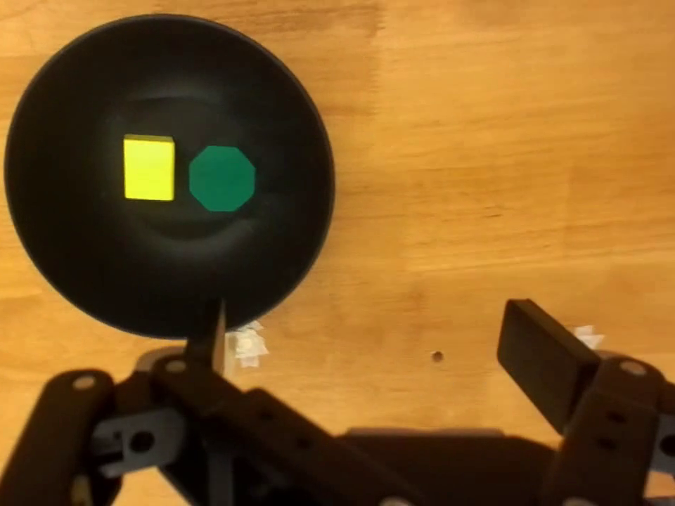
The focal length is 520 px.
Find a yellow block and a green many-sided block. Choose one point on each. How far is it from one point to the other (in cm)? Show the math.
Yellow block: pixel (147, 148), depth ≈ 31.1 cm
Green many-sided block: pixel (222, 171), depth ≈ 32.4 cm
Gap across the image ≈ 4.6 cm
Depth gap = 32.4 − 31.1 = 1.3 cm
Straight-line distance = √(gap across the image² + depth gap²) = √(4.6² + 1.3²) = 4.8 cm
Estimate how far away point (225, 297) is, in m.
0.335
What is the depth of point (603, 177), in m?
0.342
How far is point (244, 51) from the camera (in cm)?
26.0
